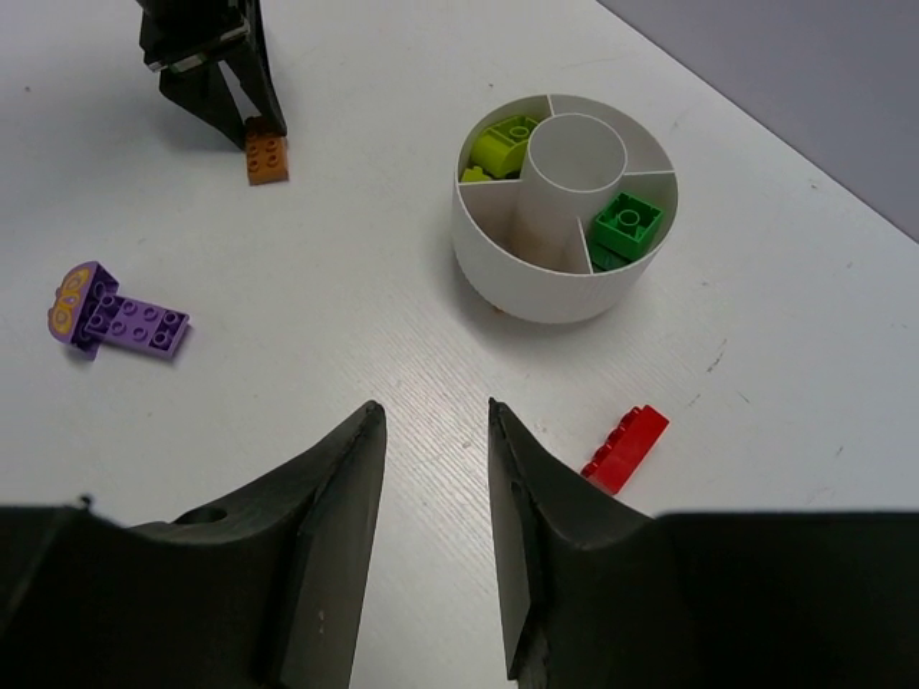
Q1. Do you know how wide the purple lego at pixel (132, 323) is?
1) 5.3 inches 2) 1.3 inches 3) 2.6 inches
A1. 2

Q2. How far back from the lens is the red lego at pixel (613, 462)?
1) 39.9 inches 2) 8.4 inches 3) 23.8 inches 4) 14.2 inches
A2. 4

Q3. From where this photo was taken, how far away is the purple lego at pixel (132, 323)?
1) 15.3 inches 2) 8.6 inches
A3. 1

